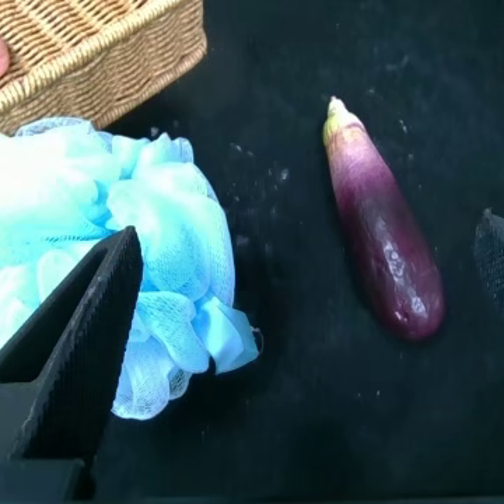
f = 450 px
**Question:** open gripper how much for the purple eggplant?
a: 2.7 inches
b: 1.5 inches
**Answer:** b

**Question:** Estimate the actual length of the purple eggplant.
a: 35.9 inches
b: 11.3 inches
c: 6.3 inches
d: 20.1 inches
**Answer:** c

